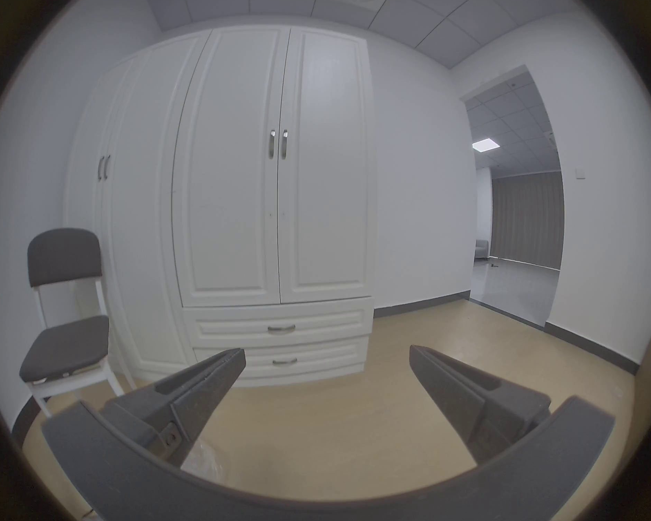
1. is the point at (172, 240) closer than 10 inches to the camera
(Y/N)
N
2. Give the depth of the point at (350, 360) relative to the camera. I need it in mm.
around 811 millimetres
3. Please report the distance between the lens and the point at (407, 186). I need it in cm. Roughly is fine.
around 133 centimetres
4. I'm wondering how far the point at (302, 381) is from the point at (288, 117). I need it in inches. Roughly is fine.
around 45 inches
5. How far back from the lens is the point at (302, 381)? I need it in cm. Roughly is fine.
around 78 centimetres
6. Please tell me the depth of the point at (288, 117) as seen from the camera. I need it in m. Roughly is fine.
around 0.56 metres
